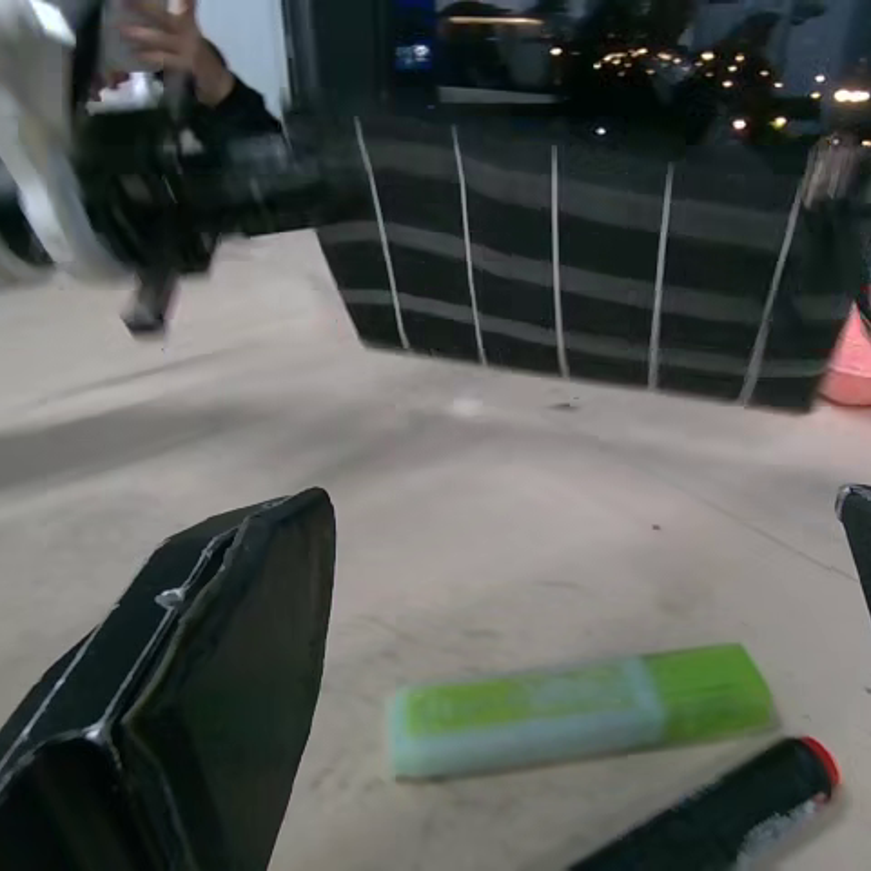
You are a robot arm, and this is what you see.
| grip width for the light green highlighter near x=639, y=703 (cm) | 2.5 |
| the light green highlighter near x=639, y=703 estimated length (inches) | 4.3 |
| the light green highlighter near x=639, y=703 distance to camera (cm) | 20.3 |
